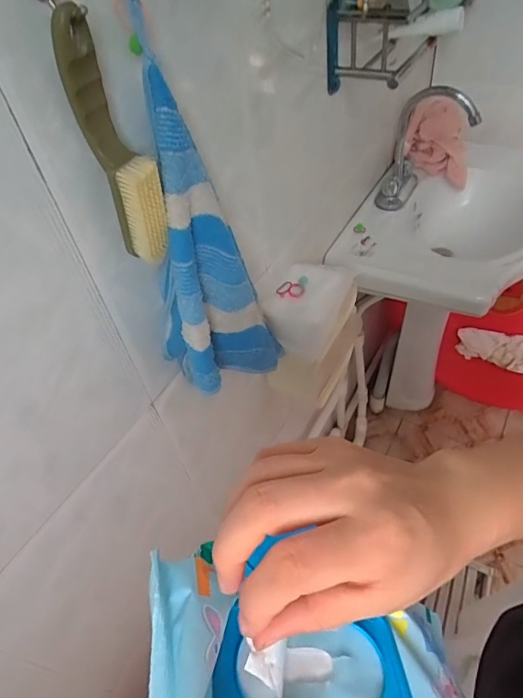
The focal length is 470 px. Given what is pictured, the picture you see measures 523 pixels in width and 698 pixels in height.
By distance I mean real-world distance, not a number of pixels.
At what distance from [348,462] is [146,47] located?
37.9 centimetres

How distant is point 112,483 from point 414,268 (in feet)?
2.226

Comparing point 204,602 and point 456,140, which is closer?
point 204,602

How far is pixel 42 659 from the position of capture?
0.605 m

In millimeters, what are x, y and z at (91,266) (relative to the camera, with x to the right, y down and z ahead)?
(-163, -79, 451)

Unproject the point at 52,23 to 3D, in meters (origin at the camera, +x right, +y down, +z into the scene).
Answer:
(-0.149, -0.232, 0.329)

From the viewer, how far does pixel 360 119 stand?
880 mm

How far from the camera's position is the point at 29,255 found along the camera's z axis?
0.390 m

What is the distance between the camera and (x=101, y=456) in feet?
1.902

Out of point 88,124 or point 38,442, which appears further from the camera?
point 38,442

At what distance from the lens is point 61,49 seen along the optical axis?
33.8 centimetres

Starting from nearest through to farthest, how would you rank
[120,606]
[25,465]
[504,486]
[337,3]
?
[504,486] < [25,465] < [337,3] < [120,606]

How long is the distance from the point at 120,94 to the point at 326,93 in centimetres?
47.3

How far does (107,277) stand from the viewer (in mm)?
471

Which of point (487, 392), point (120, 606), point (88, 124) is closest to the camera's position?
point (88, 124)

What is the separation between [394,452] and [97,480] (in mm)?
1057

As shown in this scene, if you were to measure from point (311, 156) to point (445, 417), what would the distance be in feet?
3.307

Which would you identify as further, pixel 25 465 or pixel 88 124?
pixel 25 465

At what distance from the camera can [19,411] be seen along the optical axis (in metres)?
0.449

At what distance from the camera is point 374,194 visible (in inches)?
43.74

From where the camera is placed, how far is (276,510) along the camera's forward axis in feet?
0.602

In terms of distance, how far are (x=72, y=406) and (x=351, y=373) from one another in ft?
3.384

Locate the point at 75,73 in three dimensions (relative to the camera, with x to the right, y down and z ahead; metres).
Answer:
(-0.141, -0.209, 0.351)
